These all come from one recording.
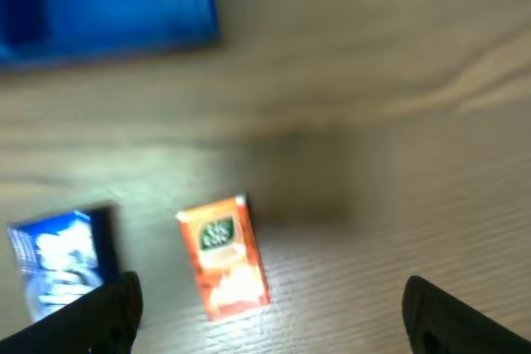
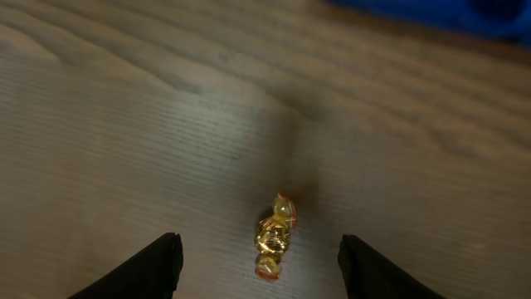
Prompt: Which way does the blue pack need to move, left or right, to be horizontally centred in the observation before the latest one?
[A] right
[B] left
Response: [A]

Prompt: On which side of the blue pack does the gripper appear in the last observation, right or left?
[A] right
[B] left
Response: [B]

